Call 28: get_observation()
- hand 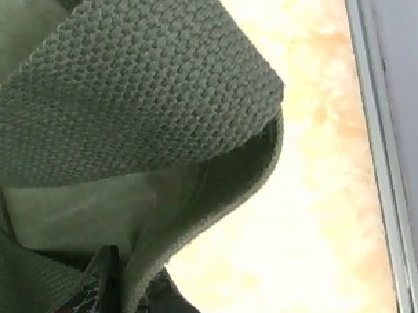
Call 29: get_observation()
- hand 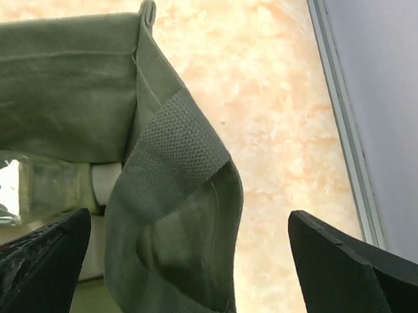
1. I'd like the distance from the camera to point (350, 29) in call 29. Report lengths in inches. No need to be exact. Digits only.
22
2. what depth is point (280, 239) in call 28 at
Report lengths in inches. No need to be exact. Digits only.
16
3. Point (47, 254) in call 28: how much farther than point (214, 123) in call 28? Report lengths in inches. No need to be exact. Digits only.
3
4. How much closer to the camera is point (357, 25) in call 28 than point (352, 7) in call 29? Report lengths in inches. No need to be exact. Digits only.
3
